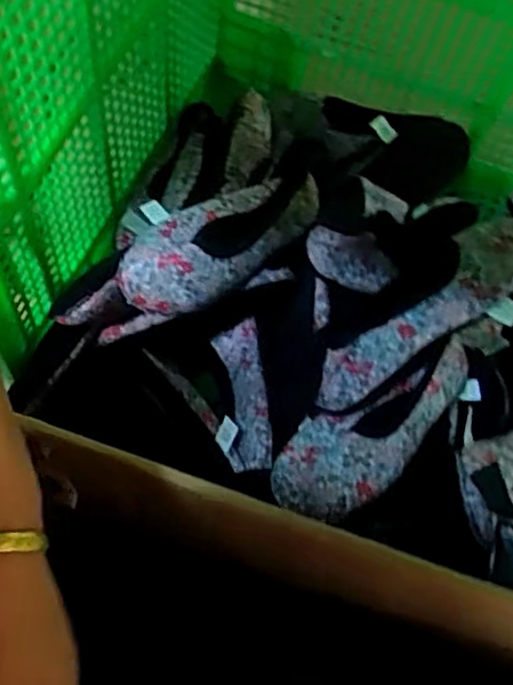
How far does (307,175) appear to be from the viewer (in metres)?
0.709

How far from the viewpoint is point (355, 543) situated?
463 millimetres

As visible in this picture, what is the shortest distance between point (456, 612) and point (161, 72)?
63.5cm

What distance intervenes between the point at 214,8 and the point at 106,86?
23.9cm

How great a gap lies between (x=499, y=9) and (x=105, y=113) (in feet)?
1.387

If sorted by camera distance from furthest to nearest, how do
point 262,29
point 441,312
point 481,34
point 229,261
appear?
point 262,29 > point 481,34 > point 229,261 > point 441,312

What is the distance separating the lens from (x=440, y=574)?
462mm

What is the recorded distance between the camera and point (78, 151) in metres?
0.673

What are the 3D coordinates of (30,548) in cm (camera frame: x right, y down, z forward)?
(-9.0, 8.2, 26.4)

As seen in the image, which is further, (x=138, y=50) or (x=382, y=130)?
(x=382, y=130)

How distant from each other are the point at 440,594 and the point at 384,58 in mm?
635

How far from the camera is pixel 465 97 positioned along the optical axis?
877mm

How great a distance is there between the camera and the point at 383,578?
480 mm

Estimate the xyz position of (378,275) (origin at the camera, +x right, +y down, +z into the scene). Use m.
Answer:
(0.112, -0.061, 0.669)

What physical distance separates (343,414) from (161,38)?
453mm

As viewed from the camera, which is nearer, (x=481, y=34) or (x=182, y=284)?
(x=182, y=284)

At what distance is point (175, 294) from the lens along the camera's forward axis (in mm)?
635

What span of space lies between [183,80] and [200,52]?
40 mm

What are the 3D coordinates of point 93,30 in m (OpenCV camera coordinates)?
(-0.144, -0.272, 0.624)

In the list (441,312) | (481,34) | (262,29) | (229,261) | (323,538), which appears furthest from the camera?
(262,29)

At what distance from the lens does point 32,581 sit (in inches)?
10.31

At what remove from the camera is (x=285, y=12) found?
864 millimetres

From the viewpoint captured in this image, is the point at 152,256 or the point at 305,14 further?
the point at 305,14
